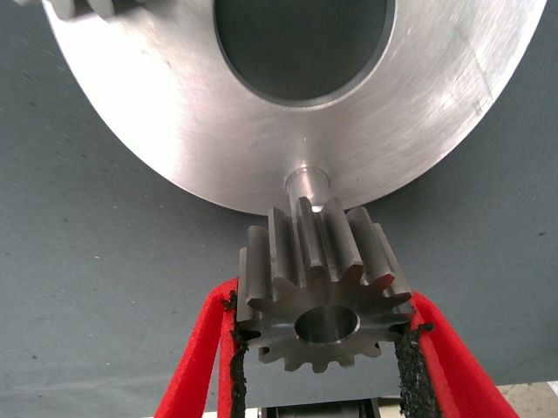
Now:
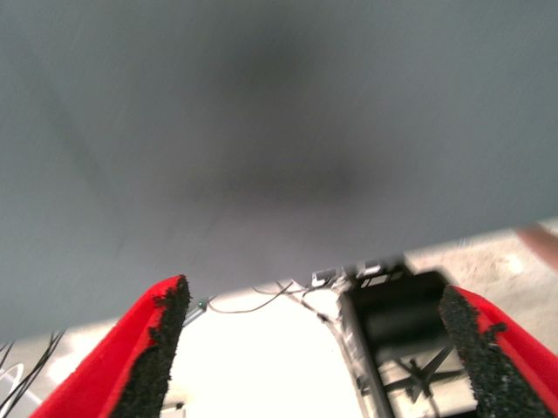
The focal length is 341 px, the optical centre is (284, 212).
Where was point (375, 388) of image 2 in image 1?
out of view
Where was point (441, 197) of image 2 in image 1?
[278, 373]
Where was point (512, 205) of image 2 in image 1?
[353, 381]
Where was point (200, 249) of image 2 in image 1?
[32, 394]
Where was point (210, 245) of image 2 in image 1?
[43, 392]
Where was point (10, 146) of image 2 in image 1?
out of view
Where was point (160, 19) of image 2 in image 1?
out of view
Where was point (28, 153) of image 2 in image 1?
out of view
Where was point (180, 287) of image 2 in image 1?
on the gripper
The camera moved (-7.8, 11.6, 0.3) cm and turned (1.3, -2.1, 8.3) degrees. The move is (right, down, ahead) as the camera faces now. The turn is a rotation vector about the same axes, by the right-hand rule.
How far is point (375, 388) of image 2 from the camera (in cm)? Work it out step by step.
In image 1: out of view, so can't triangulate
Depth by eye ≈ 41.5 cm
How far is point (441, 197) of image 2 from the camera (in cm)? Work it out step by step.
In image 1: (278, 373)
Lens distortion: small
With the camera's turn undone = (278, 373) rotated by (-1.3, 2.1, -8.3) degrees = (315, 381)
Parallax in y = 381 - 197 = 184 px
Pixels from centre = 381 - 212 = 169 px
Depth = (focal length * move down - pixels from centre * move ahead) / parallax = (341 * 11.6 - 169 * 0.3) / 184 = (3955.6 - 50.7) / 184 = 3904.9 / 184 = 21.2 cm
